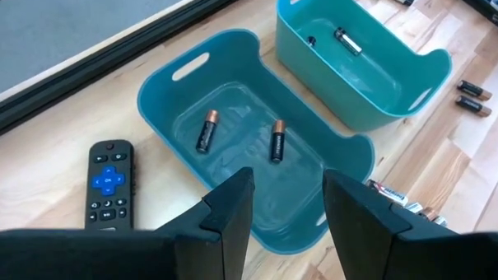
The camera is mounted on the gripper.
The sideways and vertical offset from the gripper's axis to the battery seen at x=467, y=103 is 289 mm to the right and 33 mm down.
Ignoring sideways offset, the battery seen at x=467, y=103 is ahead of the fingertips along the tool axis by 291 mm.
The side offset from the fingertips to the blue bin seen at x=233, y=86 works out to 52 mm to the left.
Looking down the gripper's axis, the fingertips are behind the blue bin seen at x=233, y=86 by 238 mm.
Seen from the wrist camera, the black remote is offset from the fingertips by 161 mm to the left.
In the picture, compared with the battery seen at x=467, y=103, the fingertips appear lower.
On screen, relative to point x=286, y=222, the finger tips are higher.
